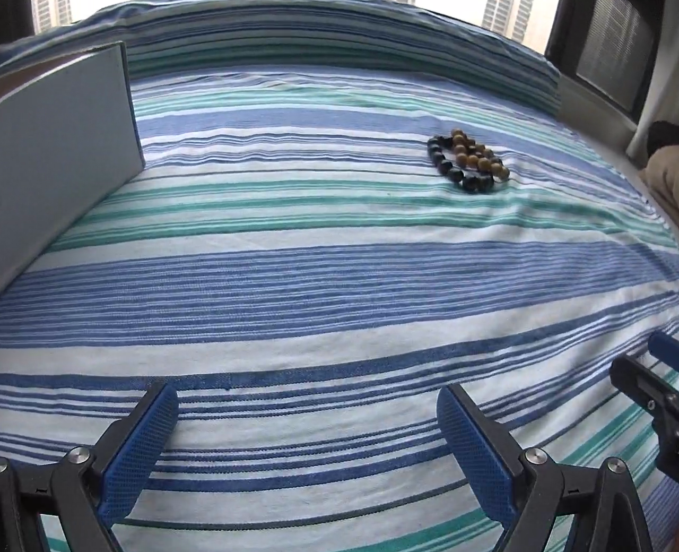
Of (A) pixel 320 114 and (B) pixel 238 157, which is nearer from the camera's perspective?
(B) pixel 238 157

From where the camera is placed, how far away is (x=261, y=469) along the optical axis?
0.310 feet

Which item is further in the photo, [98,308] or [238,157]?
[238,157]

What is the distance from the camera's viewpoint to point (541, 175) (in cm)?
28.7

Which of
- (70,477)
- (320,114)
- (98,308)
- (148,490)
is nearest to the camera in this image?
(70,477)

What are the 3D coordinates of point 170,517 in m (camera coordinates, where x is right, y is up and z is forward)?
(-0.054, -0.080, 0.076)

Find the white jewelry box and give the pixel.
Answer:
[6, 155]

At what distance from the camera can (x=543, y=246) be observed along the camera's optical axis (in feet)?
0.67

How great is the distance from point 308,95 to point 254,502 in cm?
36.0

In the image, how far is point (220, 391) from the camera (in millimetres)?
110

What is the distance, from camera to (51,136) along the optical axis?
113 mm

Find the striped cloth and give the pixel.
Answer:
(308, 282)

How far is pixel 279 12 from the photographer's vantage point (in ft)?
1.22

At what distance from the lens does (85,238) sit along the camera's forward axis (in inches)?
5.83

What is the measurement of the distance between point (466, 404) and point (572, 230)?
0.741ft

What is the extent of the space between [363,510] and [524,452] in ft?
0.18

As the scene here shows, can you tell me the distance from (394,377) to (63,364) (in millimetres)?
143

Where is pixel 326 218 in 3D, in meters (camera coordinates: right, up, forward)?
(-0.007, 0.032, 0.183)

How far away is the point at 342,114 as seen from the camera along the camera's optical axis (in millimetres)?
292
